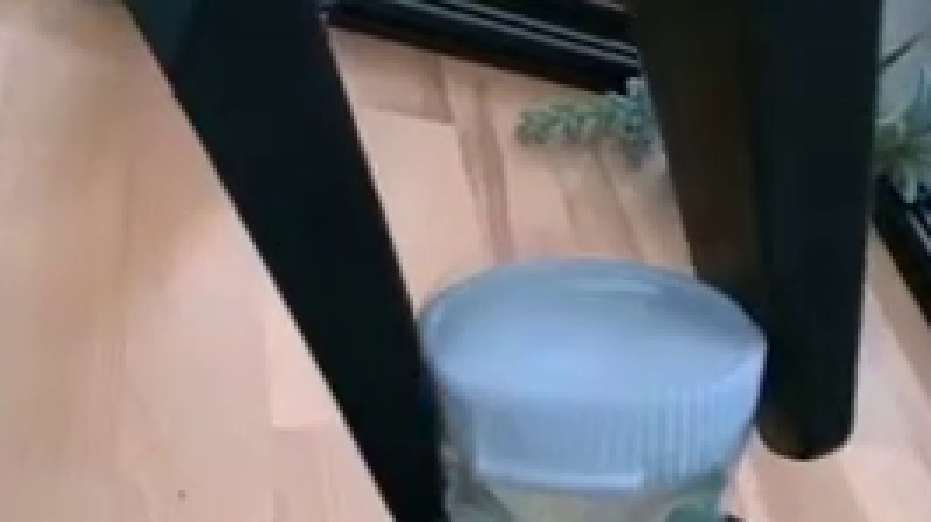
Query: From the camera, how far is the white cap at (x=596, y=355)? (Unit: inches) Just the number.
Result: 3.3
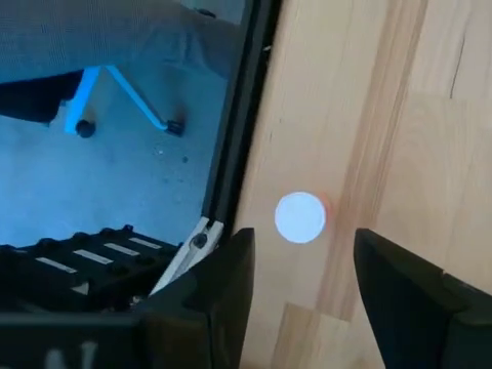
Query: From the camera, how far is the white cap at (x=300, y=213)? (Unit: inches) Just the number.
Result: 6.7
